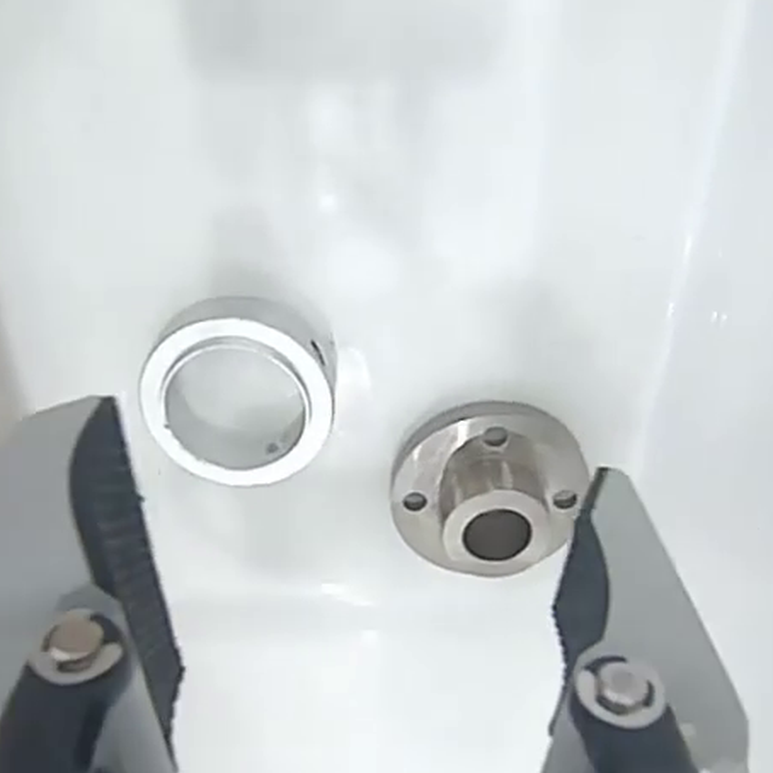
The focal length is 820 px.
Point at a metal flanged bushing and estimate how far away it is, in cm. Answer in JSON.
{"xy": [492, 484], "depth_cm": 20.8}
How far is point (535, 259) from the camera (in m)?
0.195
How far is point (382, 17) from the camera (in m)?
0.167
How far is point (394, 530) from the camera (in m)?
0.244
